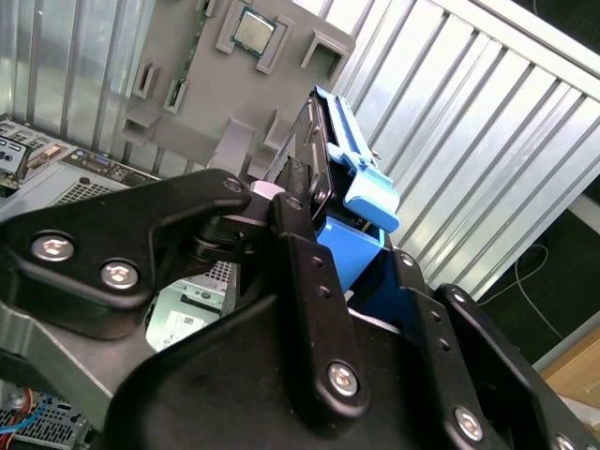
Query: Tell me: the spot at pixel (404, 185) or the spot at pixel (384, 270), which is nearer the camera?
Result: spot at pixel (384, 270)
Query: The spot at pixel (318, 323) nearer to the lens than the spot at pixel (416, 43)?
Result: Yes
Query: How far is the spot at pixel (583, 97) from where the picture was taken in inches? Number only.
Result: 17.3
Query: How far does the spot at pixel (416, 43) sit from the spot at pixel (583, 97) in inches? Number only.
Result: 8.6
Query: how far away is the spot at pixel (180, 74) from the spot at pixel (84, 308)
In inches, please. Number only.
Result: 15.7
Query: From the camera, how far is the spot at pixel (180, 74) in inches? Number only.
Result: 16.0
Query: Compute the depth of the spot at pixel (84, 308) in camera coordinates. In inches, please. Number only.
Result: 2.5
